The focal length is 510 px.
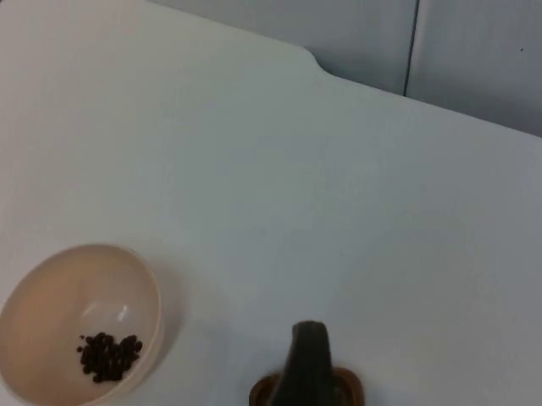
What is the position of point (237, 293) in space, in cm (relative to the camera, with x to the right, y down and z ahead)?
(-3.2, 7.5, 50.8)

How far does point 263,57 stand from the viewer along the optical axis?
0.669 metres

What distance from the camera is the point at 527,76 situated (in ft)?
1.729

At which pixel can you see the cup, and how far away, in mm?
(348, 390), 427 mm

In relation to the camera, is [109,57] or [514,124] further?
[109,57]

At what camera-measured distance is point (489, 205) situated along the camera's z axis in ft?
1.713

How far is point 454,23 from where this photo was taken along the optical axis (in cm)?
51.6

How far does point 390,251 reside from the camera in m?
0.510

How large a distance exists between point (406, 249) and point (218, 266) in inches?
7.43

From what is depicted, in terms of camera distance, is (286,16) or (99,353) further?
(286,16)

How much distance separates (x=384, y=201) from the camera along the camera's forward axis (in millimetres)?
539

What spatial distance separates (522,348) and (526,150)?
0.215 meters

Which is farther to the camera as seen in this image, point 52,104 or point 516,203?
point 52,104

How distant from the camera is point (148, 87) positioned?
0.668 m

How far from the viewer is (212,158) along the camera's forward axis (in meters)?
0.597

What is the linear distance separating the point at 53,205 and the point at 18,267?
0.263 feet

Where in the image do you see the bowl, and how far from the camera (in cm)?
(80, 325), 50.8 cm

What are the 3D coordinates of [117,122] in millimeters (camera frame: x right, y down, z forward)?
(-190, -119, 644)

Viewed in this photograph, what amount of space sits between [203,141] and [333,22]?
7.98 inches
